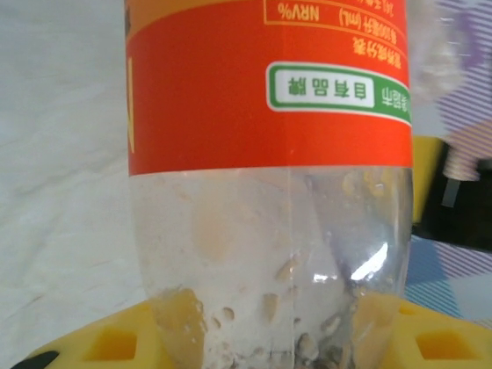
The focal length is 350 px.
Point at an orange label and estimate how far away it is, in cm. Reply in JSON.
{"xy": [258, 68], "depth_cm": 5.9}
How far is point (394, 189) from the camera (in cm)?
6.9
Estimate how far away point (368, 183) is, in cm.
6.4
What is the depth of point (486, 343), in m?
0.064
